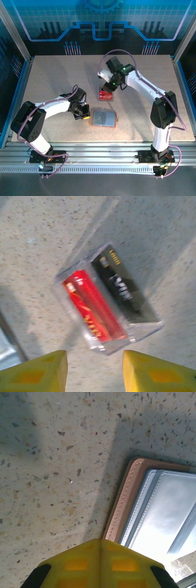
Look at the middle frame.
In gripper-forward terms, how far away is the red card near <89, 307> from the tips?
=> roughly 10.1 cm
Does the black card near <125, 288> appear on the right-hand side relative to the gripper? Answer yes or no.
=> yes
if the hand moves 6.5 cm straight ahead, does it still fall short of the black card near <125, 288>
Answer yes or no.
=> yes
